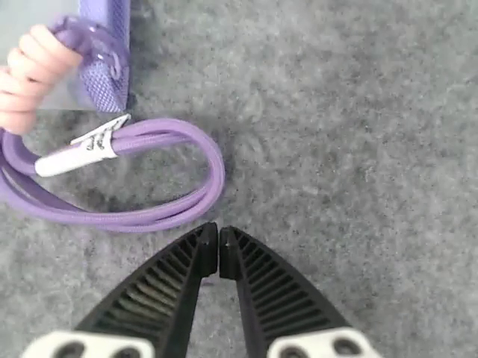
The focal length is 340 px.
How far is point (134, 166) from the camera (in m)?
0.14
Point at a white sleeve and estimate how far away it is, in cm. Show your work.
Location: (61, 162)
Opposite edges: (80, 137), (93, 163)
Span in pixels = sqrt((93 - 80)**2 + (163 - 137)**2) = 29 px
True span ~ 1.0 cm
Depth = focal length * true span / span in pixels = 340 * 1.0 / 29 = 11.7 cm
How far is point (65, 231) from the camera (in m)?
0.14
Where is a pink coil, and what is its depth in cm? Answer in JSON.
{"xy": [28, 77], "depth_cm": 10.5}
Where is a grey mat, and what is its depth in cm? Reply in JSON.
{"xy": [343, 112], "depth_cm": 14.8}
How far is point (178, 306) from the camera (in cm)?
8.8
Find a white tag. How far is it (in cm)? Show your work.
Location: (95, 136)
Opposite edges: (80, 137), (93, 163)
Span in pixels = sqrt((93 - 80)**2 + (163 - 137)**2) = 29 px
True span ~ 1.1 cm
Depth = focal length * true span / span in pixels = 340 * 1.1 / 29 = 12.9 cm
